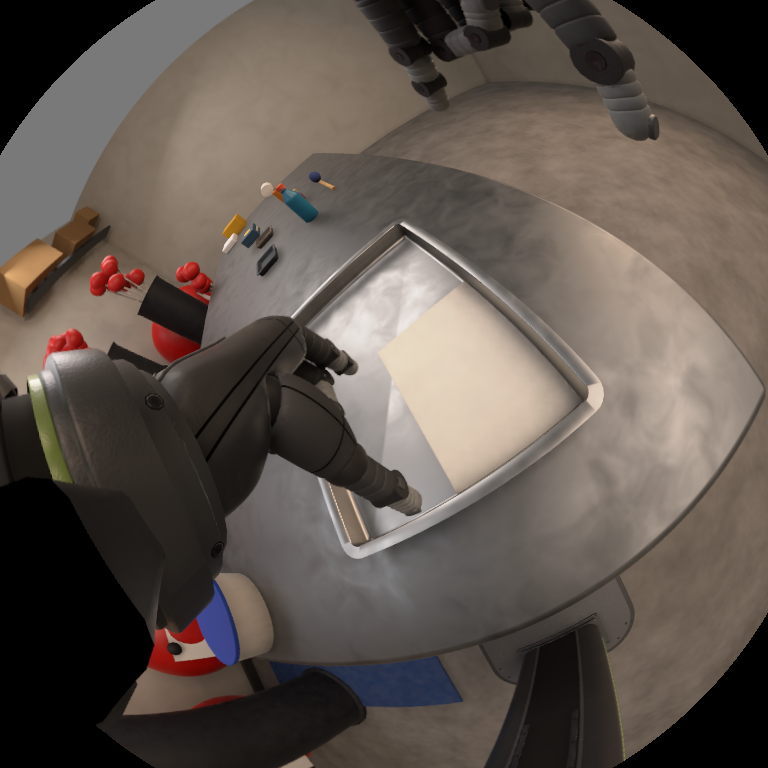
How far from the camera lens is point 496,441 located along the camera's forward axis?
0.25 m

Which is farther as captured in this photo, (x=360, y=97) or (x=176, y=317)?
(x=360, y=97)

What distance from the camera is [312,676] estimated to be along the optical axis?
2.605 ft

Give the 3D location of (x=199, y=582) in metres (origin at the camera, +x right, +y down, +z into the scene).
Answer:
(-0.031, 0.033, 0.029)

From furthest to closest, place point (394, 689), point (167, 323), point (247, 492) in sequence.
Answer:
point (167, 323)
point (394, 689)
point (247, 492)

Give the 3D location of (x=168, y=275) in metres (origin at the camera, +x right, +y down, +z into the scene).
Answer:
(-3.579, -1.802, 3.212)

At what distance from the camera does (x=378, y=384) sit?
14.38 inches

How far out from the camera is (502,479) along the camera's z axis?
0.691 feet

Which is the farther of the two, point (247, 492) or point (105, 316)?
point (105, 316)

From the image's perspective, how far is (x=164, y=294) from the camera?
175.1 cm

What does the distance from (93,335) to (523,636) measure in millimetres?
3939

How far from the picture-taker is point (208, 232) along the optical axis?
3099 millimetres

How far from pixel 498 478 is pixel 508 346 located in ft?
0.48

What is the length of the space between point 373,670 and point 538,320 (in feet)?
5.03

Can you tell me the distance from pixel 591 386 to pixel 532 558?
6.79 inches

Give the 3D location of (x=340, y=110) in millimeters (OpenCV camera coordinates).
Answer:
(-637, -4003, 2448)

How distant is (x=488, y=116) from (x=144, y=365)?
13.368ft

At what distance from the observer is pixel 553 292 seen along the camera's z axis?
0.27 m

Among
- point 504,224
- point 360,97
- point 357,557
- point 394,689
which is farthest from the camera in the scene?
point 360,97

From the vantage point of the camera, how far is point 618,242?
0.755 ft

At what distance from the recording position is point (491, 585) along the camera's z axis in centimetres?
20.6

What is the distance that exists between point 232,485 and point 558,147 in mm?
2541

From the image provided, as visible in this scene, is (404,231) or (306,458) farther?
(404,231)
